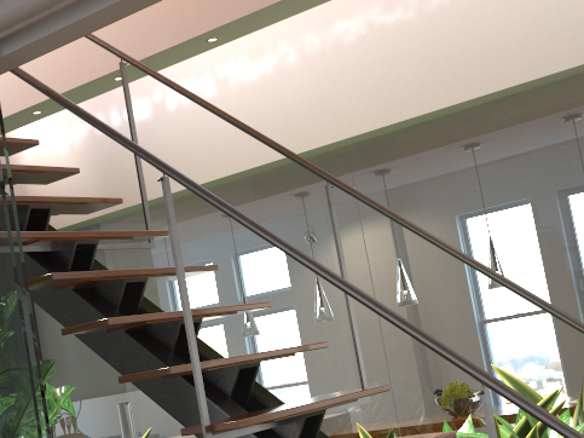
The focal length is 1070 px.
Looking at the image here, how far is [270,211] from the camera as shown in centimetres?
542

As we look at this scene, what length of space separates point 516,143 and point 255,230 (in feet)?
7.53

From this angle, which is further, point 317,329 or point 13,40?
point 317,329

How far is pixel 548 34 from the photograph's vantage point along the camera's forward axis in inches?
174

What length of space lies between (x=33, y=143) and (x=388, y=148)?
65.8 inches

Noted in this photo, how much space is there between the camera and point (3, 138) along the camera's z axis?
292 cm

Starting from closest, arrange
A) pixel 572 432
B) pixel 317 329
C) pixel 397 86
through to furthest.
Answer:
pixel 572 432 → pixel 397 86 → pixel 317 329

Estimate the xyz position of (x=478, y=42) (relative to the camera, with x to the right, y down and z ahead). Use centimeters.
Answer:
(79, -75, 460)

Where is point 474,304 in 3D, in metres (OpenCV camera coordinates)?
(0.81, 0.38, 4.77)

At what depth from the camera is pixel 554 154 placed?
15.0 feet

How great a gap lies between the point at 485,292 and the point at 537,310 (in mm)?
251

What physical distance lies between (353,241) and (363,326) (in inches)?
16.0

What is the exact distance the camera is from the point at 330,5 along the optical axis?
5.04 meters

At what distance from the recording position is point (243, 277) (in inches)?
217

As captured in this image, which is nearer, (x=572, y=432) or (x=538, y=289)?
(x=572, y=432)

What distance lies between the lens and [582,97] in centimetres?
449

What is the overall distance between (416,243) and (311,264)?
2438 mm

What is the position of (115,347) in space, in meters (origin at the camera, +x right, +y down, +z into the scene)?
(-0.55, 0.40, 3.32)

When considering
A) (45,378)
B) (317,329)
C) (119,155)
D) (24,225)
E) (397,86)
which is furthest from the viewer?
(119,155)

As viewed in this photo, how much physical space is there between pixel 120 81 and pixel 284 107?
80cm

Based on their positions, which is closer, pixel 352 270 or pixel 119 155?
pixel 352 270

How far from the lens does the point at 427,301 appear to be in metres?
4.90

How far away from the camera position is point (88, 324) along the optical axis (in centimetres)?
303
